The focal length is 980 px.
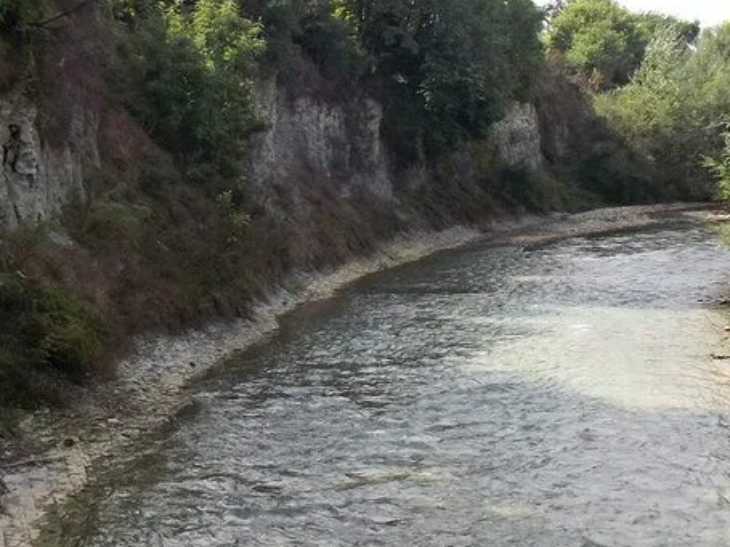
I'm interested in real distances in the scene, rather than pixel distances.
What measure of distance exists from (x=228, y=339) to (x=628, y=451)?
427 inches

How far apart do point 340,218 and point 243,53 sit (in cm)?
1078

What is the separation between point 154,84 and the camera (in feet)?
88.4

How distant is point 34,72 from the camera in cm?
2095

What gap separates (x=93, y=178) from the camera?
23.1m

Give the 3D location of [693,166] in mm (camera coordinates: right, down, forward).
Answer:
(23560, -7702, 70096)

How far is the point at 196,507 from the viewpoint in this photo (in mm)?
12909

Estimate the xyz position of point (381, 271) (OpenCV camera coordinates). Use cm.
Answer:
(61, -6, 3719)

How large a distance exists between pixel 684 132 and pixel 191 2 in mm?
45208

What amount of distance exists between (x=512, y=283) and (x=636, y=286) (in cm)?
402

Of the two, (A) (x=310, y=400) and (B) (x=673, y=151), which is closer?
(A) (x=310, y=400)

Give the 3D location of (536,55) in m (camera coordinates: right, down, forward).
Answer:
(10.10, -12.84, 57.53)

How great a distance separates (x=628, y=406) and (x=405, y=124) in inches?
1281

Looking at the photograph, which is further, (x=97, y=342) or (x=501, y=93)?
(x=501, y=93)

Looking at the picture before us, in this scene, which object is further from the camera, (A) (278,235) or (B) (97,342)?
(A) (278,235)

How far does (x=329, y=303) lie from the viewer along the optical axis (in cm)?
2940

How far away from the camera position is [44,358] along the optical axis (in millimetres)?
16216

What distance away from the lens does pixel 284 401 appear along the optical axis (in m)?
17.9

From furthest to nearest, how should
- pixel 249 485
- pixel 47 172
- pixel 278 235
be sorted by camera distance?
pixel 278 235, pixel 47 172, pixel 249 485

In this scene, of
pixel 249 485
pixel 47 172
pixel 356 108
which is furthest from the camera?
pixel 356 108

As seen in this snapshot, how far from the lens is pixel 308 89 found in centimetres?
4122

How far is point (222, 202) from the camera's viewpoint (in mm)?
26483

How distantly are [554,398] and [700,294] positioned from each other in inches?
526
